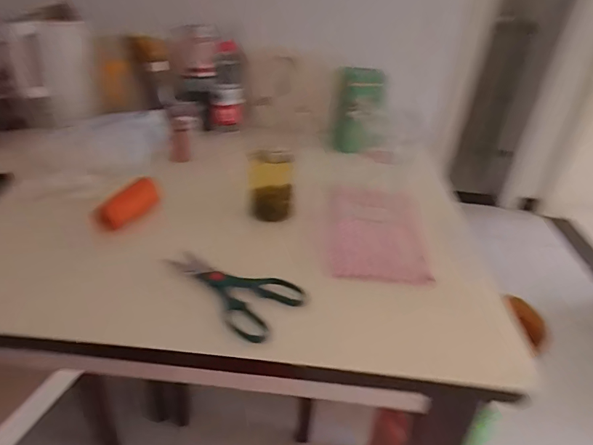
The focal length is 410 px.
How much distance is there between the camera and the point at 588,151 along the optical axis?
199.2 cm

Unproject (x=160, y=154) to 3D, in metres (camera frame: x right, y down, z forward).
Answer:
(-0.258, -0.129, 0.785)

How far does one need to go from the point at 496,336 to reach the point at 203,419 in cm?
90.8

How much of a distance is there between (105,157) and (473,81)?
96.2 centimetres

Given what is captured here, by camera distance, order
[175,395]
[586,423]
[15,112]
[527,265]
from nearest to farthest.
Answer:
[15,112], [175,395], [586,423], [527,265]

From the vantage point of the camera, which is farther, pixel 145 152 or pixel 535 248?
pixel 535 248

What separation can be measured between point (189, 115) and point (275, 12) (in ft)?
1.235

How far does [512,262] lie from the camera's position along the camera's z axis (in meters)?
1.986

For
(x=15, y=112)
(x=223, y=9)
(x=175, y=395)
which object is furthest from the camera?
(x=175, y=395)

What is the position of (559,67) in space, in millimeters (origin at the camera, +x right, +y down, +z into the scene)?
(1169, -686, 1831)

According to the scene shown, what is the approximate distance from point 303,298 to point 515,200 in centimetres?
209.5

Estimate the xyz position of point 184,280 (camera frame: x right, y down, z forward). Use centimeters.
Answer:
(-14.8, 7.7, 54.7)

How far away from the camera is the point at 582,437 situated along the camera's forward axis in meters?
1.431

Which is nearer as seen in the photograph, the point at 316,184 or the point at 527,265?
the point at 316,184

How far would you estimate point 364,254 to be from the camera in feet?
2.193

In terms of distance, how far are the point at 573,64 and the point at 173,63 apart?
70.54 inches

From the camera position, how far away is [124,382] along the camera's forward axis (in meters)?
1.080

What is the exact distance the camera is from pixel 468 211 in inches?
85.92

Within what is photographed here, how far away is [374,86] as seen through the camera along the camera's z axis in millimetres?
850

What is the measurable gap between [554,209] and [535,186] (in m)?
0.173

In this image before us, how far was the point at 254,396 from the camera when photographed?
1.218m

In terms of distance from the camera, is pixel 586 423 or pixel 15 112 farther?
pixel 586 423

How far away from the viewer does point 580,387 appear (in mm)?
1545
